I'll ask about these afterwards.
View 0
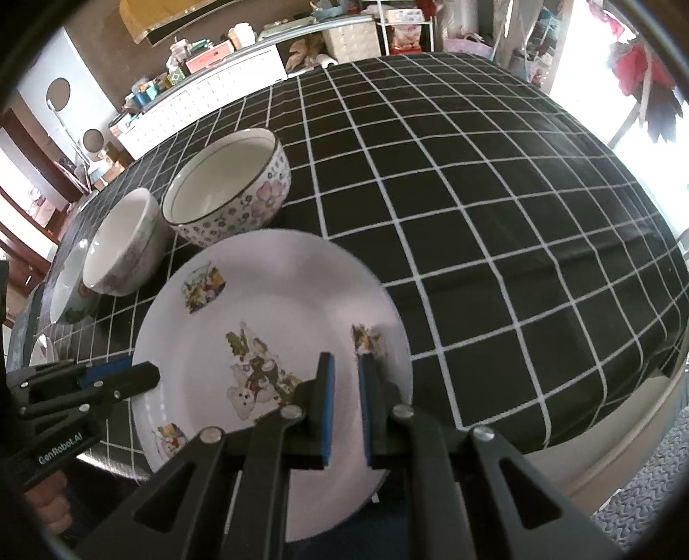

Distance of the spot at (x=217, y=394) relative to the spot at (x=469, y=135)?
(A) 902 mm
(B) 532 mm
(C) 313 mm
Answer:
C
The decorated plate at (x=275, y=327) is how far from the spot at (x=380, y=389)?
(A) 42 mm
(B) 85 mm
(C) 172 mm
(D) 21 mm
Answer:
B
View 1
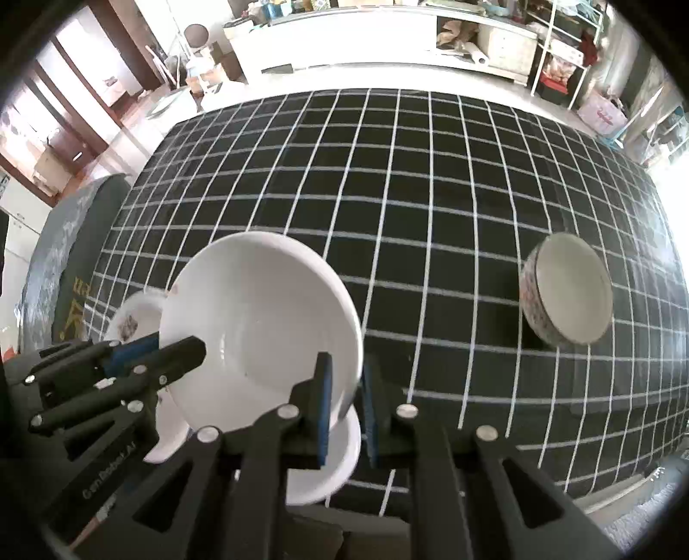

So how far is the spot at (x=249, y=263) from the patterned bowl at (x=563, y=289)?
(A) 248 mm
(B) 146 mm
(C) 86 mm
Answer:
A
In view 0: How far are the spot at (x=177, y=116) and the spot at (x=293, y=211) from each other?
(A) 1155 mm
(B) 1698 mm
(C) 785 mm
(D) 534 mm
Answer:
B
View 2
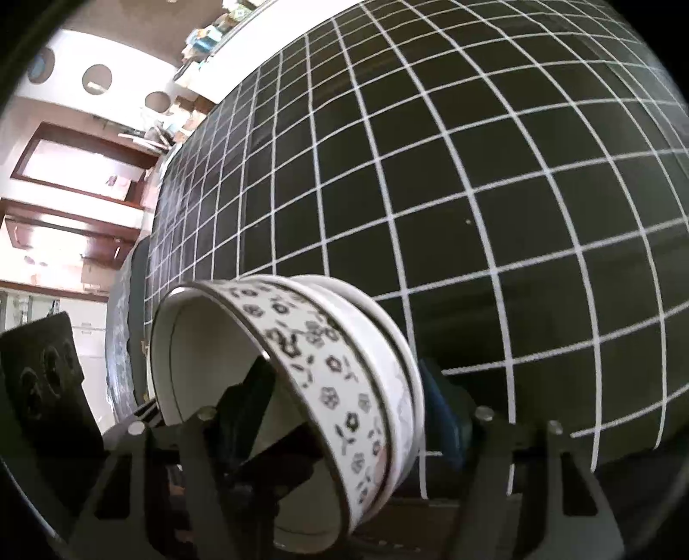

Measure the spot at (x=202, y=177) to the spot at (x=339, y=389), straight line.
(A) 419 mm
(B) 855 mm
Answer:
A
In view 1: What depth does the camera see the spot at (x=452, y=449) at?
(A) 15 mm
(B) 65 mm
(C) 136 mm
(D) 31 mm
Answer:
B
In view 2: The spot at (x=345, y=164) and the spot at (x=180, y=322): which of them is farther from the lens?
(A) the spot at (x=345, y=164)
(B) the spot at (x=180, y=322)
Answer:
A
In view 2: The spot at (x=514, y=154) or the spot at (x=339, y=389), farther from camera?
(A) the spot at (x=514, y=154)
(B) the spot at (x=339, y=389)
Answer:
A
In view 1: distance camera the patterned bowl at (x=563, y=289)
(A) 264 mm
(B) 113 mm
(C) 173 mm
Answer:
C
